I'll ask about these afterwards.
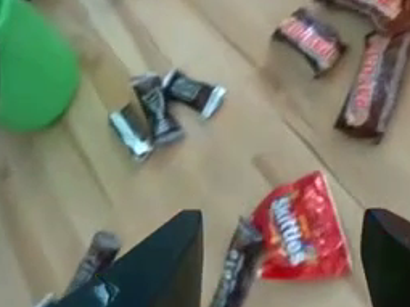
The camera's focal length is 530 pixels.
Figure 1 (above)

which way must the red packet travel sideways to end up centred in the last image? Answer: left
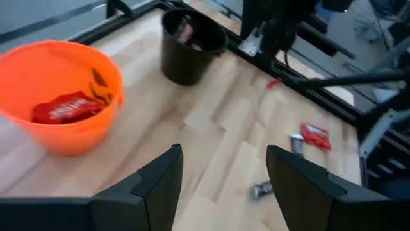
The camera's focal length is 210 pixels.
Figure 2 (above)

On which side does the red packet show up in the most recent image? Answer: right
